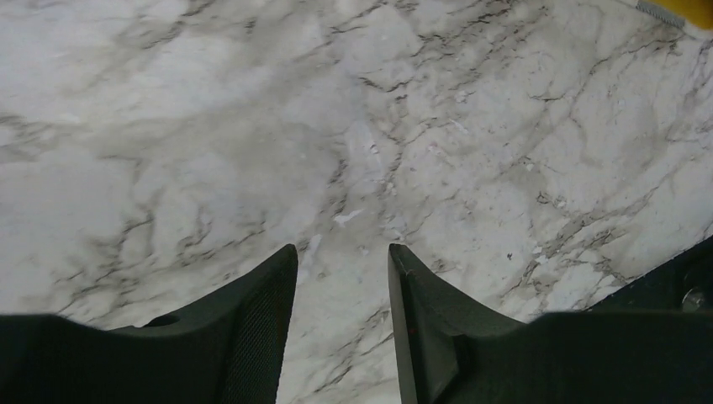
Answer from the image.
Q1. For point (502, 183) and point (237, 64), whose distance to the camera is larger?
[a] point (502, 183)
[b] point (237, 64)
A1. a

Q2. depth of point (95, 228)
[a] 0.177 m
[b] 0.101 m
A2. a

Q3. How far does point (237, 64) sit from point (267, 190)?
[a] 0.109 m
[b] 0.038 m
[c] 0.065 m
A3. c

